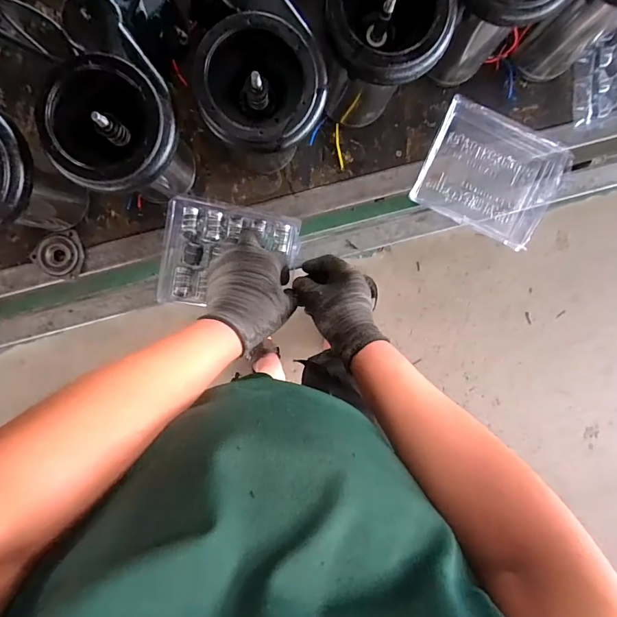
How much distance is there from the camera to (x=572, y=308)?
56.51 inches

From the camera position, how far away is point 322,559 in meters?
0.232

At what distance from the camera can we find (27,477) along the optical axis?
243mm

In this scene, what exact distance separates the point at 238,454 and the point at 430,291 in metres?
1.220

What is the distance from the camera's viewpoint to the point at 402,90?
21.70 inches

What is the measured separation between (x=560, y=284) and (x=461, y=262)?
1.235ft

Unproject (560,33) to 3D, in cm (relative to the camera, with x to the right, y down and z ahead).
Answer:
(30.2, -32.9, 48.2)

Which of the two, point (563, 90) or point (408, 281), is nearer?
point (563, 90)

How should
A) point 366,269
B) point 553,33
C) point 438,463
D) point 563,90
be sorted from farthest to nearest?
point 366,269, point 563,90, point 553,33, point 438,463

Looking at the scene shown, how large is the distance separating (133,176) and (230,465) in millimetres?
272

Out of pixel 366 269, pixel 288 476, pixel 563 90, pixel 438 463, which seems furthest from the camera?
pixel 366 269

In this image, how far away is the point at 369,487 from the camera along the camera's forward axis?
292 mm

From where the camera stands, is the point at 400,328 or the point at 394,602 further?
the point at 400,328

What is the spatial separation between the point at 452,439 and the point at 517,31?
51.5cm

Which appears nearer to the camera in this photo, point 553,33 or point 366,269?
point 553,33

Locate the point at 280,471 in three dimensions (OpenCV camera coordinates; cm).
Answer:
(-1.9, 11.2, 27.6)

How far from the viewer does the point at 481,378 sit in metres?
1.447

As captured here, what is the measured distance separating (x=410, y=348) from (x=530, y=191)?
0.913m

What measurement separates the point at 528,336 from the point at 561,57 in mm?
1112

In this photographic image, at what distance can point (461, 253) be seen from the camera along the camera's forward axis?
1.381 m

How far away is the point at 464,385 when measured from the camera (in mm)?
1447

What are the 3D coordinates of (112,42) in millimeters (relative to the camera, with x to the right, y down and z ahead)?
(-176, -238, 361)

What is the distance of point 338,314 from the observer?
0.468 meters
